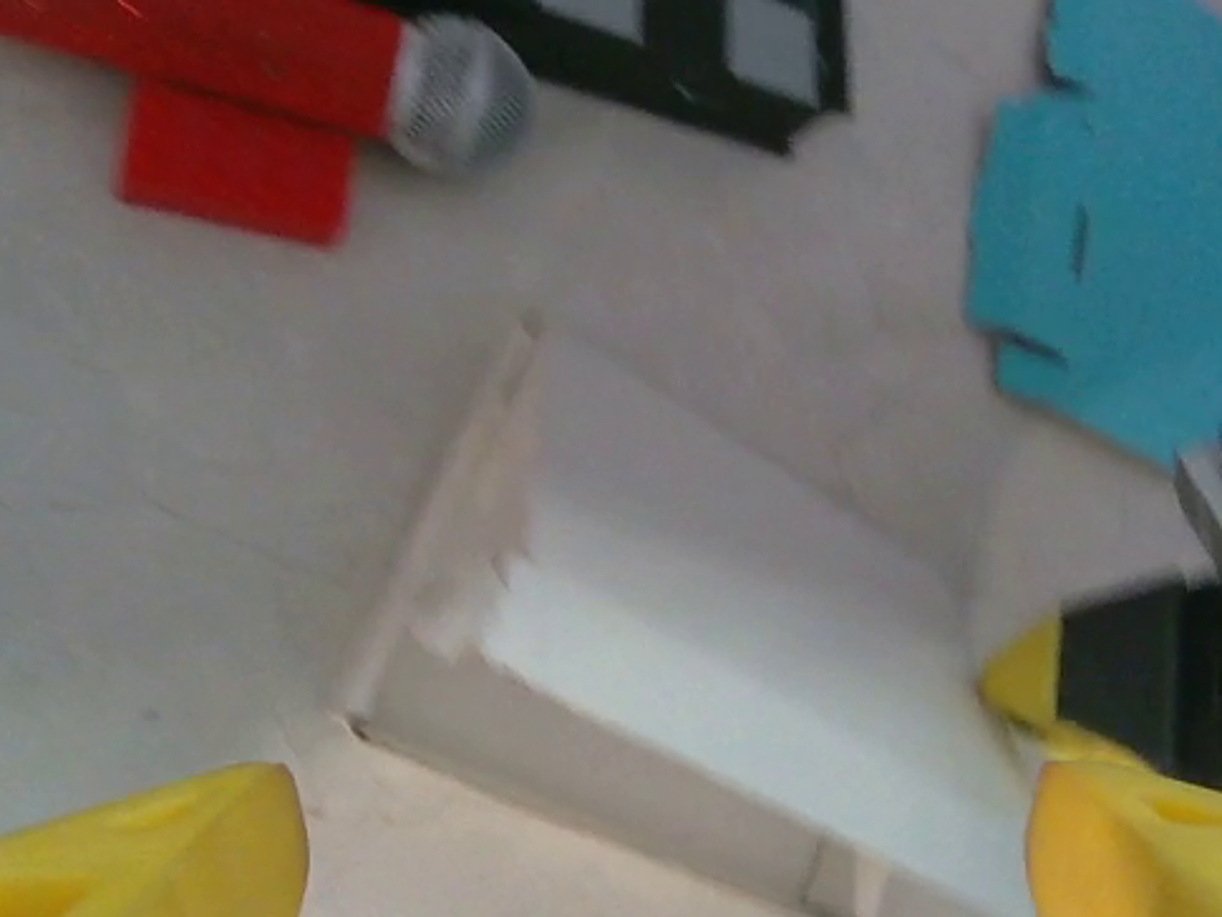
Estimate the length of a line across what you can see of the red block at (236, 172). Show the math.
True size ≈ 3.4 cm
Edge pixels: (225, 221), (251, 108)
Apparent size = sqrt((251 - 225)^2 + (221 - 108)^2) = 116 px
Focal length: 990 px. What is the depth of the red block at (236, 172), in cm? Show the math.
Distance from the camera = focal length * true size / apparent size = 990 * 3.4 / 116 = 29.0 cm
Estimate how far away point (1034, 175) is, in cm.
48.0
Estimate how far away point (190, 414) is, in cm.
28.7
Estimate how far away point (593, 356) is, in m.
0.358
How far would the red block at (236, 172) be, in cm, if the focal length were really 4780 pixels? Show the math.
Distance from the camera = focal length * true size / apparent size = 4780 * 3.4 / 116 = 140.1 cm
